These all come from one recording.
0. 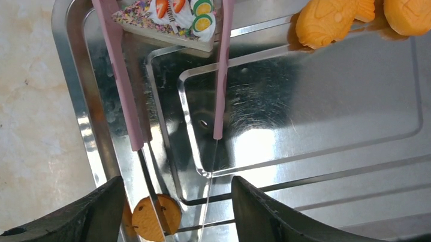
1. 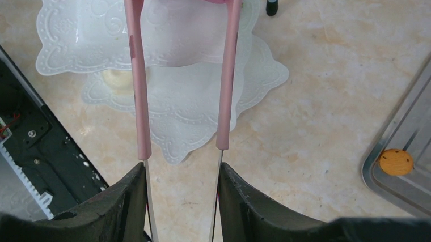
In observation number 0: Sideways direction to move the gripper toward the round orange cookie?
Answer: left
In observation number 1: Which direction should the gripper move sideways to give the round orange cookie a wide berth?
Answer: left
